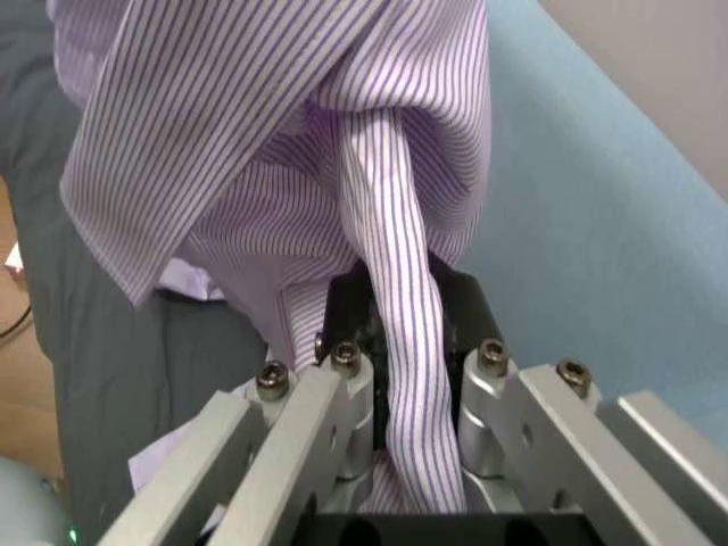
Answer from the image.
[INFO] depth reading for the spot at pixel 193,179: 11.8 centimetres
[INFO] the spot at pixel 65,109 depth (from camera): 51.8 centimetres
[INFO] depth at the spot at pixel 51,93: 52.2 centimetres
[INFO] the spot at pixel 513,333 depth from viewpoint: 64.0 centimetres
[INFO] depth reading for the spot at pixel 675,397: 45.6 centimetres
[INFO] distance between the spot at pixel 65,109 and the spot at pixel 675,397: 86.2 centimetres
